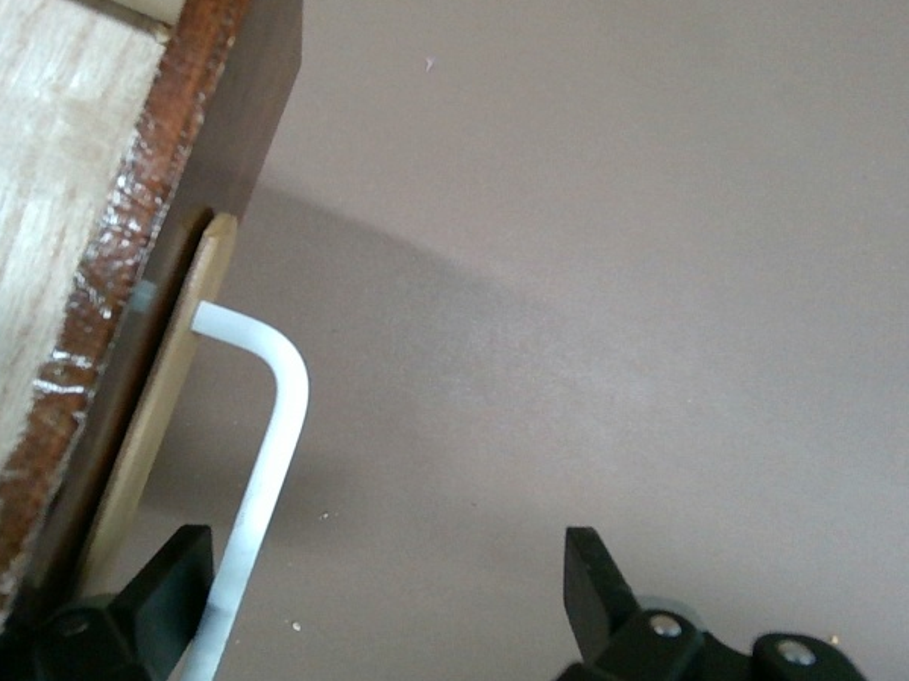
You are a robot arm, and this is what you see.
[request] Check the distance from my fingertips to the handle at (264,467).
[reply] 0.051 m
